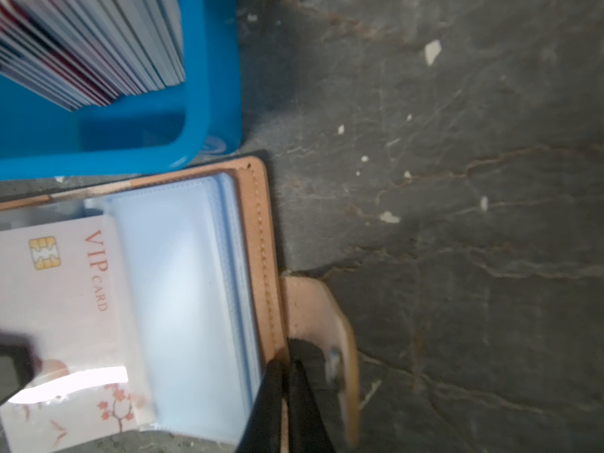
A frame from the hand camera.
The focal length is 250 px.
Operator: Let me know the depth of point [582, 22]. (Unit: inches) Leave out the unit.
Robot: 2.8
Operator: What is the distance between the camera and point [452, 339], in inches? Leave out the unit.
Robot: 3.4
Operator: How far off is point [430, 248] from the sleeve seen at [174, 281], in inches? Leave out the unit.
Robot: 3.6
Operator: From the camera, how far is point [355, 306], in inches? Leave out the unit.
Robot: 3.6
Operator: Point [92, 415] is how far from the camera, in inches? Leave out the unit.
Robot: 4.1
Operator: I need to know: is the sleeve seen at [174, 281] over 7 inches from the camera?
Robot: nope
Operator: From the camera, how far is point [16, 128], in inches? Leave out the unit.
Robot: 3.3
